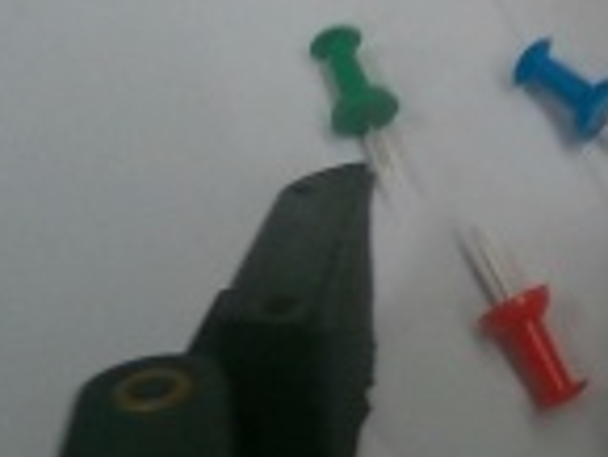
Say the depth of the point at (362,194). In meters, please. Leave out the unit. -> 0.094
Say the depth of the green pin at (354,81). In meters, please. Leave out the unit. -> 0.123
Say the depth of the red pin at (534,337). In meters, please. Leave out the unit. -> 0.107
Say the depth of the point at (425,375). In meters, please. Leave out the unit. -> 0.112
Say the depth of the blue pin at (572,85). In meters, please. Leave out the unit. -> 0.112
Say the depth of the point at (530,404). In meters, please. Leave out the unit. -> 0.108
